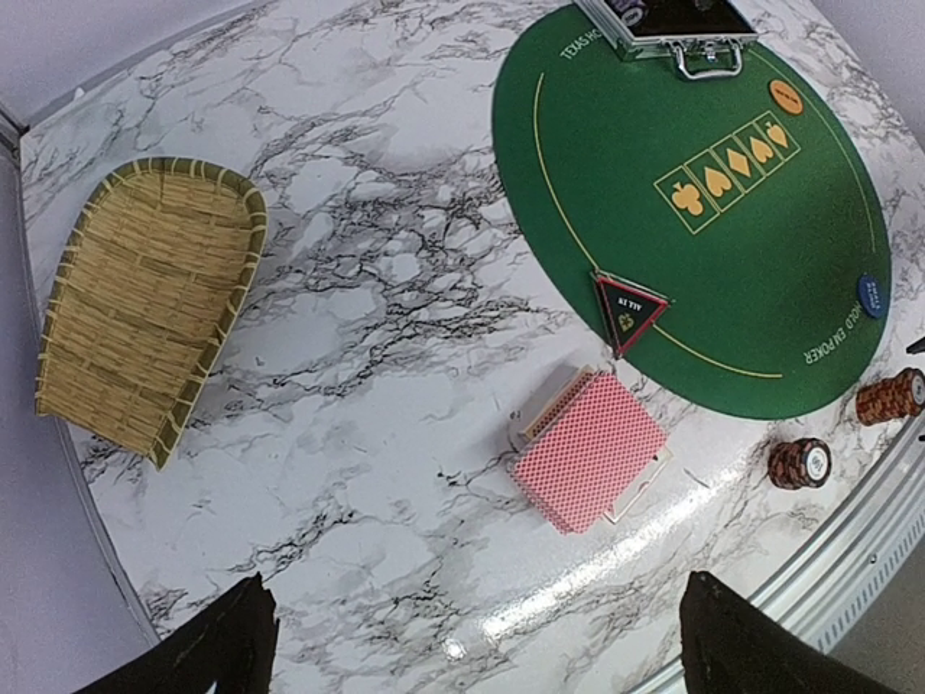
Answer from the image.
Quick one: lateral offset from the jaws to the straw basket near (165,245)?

23.3 centimetres left

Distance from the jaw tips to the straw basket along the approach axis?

approximately 25.7 centimetres

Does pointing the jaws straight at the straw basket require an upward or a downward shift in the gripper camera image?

up

